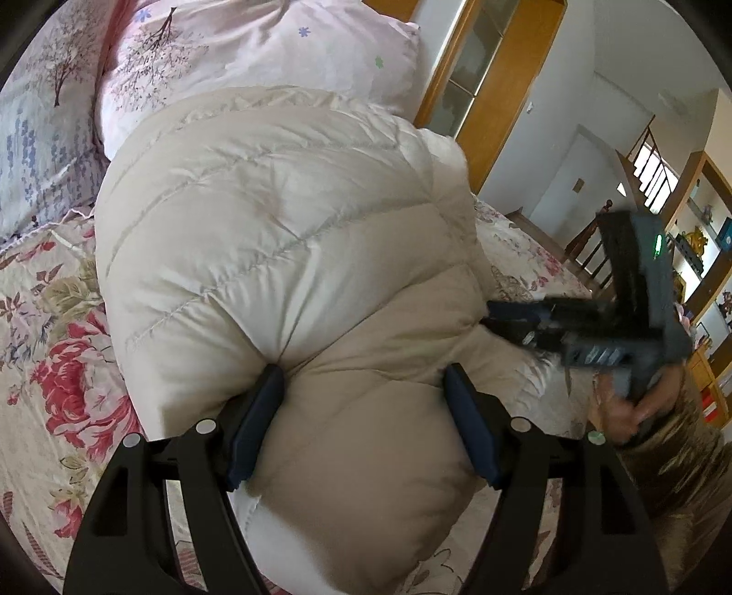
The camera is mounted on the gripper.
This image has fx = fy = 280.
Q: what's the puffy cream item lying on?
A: A floral bedspread
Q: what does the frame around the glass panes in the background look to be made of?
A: Wood
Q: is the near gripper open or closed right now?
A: It's partly open, with its fingers apart around the puffy item.
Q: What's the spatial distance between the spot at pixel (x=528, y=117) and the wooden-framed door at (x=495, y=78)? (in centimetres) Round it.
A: 34 cm
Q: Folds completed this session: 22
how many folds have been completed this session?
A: 22 folds have been completed this session.
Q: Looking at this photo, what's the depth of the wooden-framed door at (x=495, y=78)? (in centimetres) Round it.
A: 119 cm
